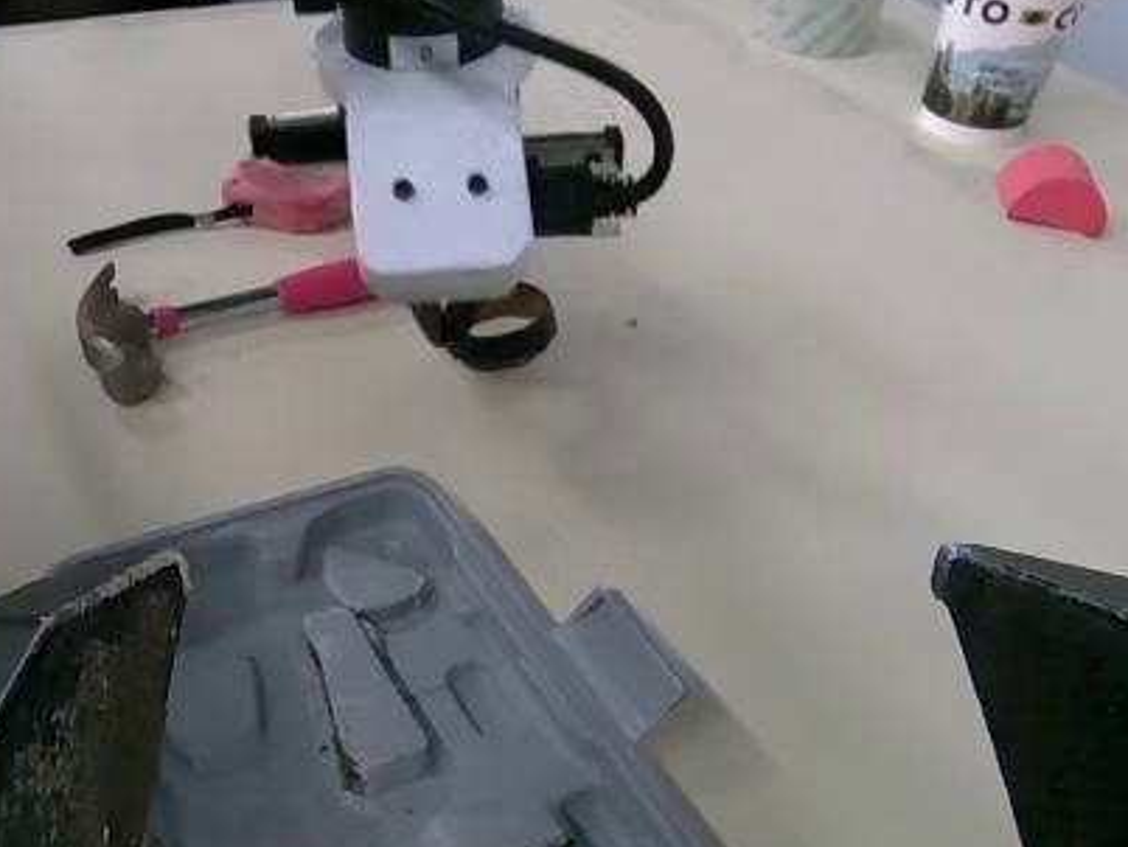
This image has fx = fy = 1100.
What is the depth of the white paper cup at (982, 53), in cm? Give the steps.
Actual size ≈ 5.9 cm
Opposite edges: (936, 42), (1053, 70)
Size in the image = √((1053 − 936)² + (70 − 42)²) = 120 px
Depth = focal length × actual size ÷ size in the image = 1100 × 5.9 ÷ 120 = 54.1 cm
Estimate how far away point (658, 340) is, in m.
0.425
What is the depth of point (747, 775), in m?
0.277
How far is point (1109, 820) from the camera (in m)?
0.076
